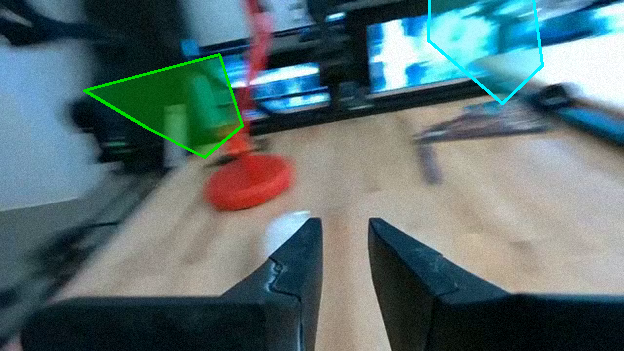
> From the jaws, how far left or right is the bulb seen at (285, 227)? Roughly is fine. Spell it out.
Fifty-three millimetres to the left.
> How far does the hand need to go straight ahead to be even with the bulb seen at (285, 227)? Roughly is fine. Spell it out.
Two hundred sixty millimetres.
